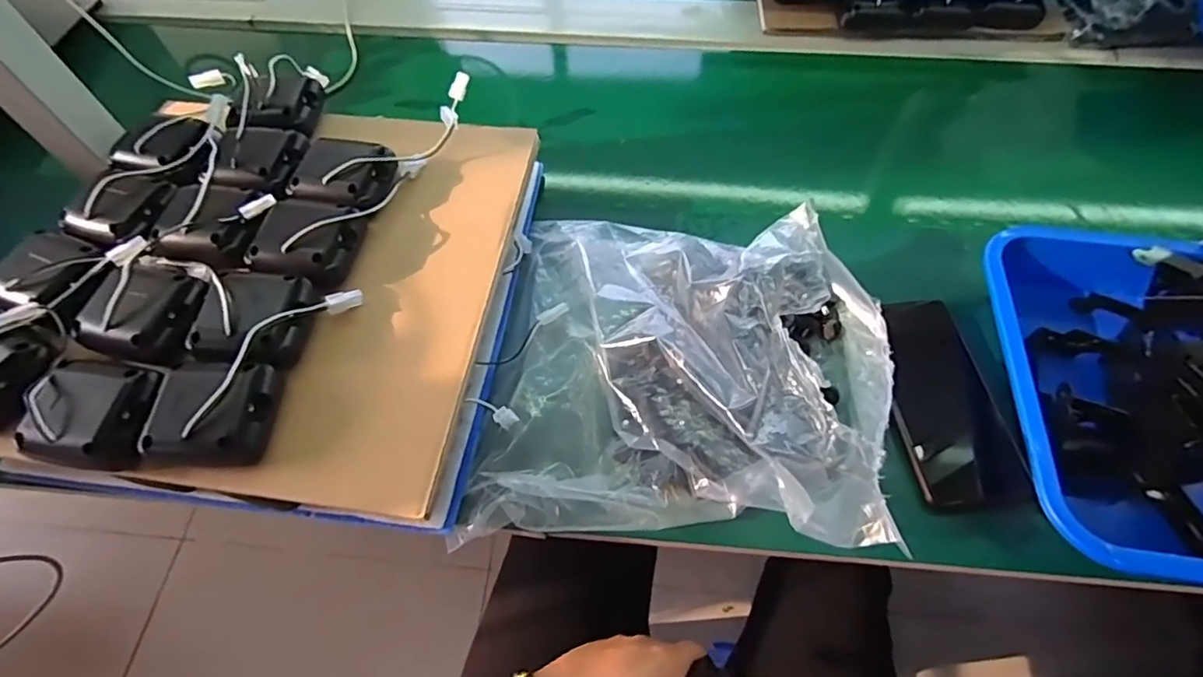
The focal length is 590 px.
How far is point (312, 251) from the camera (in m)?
0.420
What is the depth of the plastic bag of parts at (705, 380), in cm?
41.0
